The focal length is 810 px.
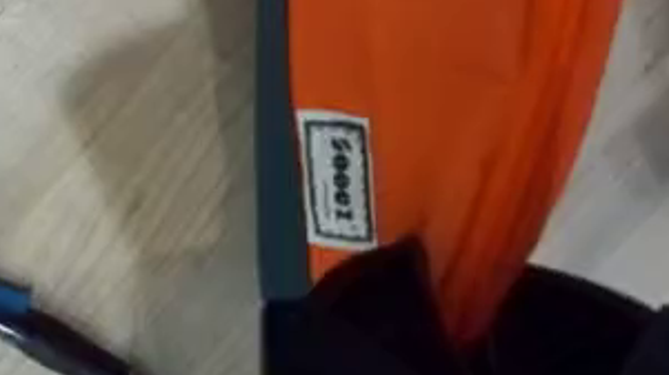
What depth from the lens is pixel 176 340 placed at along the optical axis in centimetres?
25.3

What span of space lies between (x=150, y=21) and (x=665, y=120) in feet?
0.563

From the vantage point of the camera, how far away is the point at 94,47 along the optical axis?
0.225 meters

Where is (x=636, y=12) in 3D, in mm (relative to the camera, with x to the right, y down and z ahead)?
(94, -55, 270)

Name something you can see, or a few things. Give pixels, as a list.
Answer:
- bag (454, 16)

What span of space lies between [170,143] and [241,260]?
0.044m

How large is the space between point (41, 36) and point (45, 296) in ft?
0.254

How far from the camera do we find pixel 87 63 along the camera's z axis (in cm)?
22.6

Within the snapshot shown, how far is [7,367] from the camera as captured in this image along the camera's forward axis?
23.9cm

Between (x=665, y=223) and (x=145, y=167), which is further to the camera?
(x=665, y=223)

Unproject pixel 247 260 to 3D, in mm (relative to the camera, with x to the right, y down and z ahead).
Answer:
(-28, 23, 253)

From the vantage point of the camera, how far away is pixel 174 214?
0.797 ft

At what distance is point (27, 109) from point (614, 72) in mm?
183

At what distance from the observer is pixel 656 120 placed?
0.281 m

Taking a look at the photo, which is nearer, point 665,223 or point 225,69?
point 225,69

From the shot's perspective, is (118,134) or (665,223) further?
(665,223)

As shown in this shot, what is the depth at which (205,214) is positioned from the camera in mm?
246

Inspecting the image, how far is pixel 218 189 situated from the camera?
0.804 feet
